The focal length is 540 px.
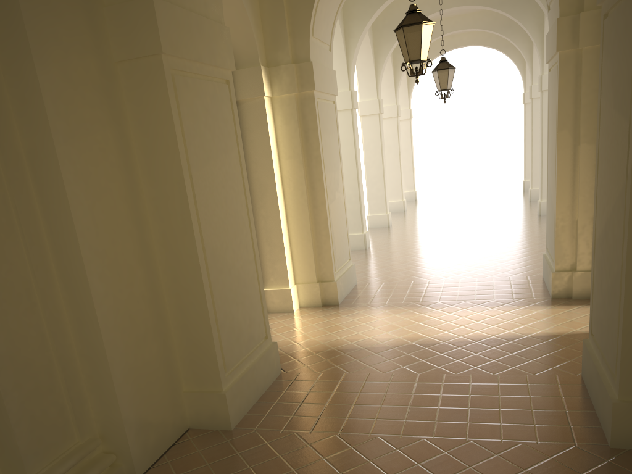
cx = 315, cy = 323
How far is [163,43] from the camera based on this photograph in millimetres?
4556

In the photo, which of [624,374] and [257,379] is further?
[257,379]

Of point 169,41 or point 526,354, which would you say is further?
point 526,354

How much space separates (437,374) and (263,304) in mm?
2232

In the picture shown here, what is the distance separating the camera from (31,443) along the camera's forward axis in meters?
4.19

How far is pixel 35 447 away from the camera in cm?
423

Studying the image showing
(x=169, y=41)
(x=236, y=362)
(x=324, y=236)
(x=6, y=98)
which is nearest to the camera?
(x=6, y=98)

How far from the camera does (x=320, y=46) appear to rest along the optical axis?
9.09 meters

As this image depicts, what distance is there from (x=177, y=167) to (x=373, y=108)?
13.6 metres

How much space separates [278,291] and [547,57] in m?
5.75

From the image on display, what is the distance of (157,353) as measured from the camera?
5225mm

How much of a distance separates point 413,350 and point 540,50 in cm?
1251

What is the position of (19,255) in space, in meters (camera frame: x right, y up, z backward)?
(-2.26, 0.51, -4.12)

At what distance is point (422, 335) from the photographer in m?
7.66

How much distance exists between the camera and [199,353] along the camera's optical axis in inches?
215

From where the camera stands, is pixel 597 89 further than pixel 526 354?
Yes

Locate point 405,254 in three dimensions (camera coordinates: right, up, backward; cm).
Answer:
(219, 169, -1329)

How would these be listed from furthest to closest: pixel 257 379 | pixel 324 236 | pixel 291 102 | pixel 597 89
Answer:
pixel 324 236 → pixel 291 102 → pixel 597 89 → pixel 257 379

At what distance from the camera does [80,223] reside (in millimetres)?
4269

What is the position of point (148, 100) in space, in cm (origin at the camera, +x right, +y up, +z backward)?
(-147, 196, -476)

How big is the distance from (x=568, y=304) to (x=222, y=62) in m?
5.98

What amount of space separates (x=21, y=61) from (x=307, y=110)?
18.1 feet

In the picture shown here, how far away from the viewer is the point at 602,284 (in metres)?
4.94
